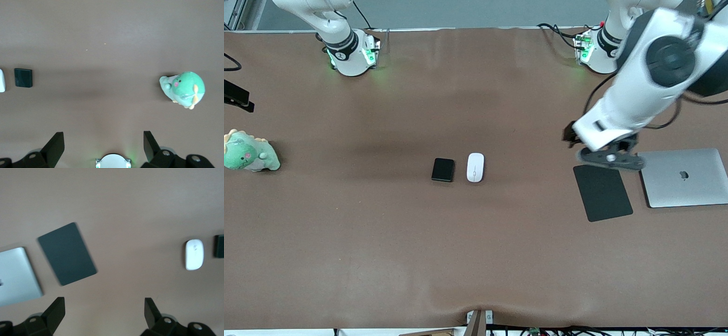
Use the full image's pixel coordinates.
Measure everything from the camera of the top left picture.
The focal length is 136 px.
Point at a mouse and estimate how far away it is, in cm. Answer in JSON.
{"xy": [1, 80], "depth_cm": 60.8}
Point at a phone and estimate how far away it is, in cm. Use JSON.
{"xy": [23, 78], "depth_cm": 60.4}
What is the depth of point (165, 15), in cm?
54.7
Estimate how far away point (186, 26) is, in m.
0.556
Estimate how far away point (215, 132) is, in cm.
68.5
